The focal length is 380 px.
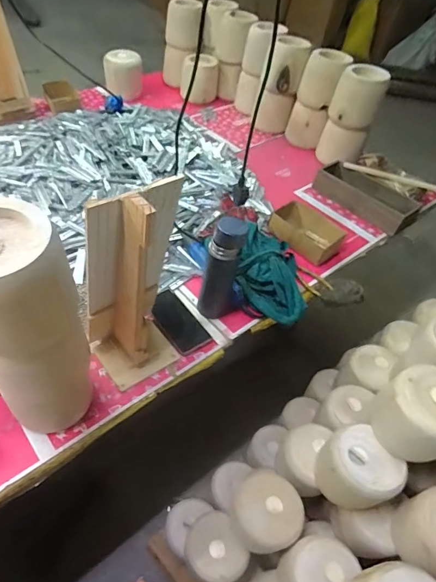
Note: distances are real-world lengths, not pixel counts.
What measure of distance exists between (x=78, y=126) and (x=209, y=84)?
681 mm

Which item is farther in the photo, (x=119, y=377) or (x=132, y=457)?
(x=132, y=457)

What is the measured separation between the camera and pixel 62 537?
1030 millimetres

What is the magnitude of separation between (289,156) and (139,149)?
535 millimetres

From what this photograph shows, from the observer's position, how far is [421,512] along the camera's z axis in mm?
674

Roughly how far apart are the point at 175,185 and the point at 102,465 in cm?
99.4

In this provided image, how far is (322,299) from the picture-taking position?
6.272 feet

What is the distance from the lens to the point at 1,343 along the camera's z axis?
388 millimetres

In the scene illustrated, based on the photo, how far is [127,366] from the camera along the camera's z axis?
2.334 feet

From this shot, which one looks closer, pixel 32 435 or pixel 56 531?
pixel 32 435

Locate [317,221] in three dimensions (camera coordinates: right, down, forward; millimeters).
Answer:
(269, -186, 1101)

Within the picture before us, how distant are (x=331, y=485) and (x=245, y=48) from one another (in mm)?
1473

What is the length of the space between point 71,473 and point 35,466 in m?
0.628

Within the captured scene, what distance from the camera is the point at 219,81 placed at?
1.583m

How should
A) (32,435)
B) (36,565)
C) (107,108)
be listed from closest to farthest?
(32,435) → (36,565) → (107,108)

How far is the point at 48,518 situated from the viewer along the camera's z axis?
41.03 inches

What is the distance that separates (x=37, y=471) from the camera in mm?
573

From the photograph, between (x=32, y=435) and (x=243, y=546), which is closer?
(x=32, y=435)

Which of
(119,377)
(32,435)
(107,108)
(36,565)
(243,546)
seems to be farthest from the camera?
(107,108)

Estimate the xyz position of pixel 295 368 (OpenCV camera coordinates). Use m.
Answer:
(0.310, 0.324, 1.566)

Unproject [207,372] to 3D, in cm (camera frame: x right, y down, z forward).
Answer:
(-4.4, 32.1, 146.1)

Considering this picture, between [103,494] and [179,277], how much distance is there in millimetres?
754

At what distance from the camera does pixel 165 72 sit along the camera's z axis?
66.94 inches
